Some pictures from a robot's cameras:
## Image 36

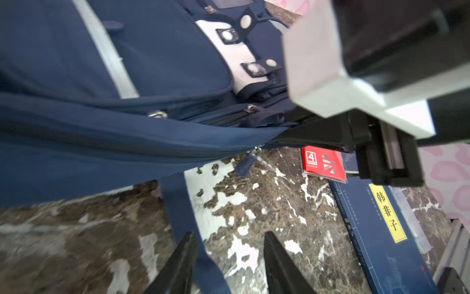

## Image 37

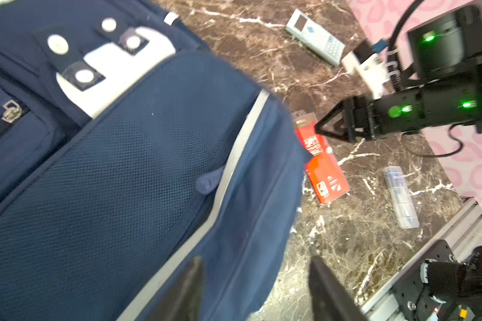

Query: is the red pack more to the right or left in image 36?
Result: Right.
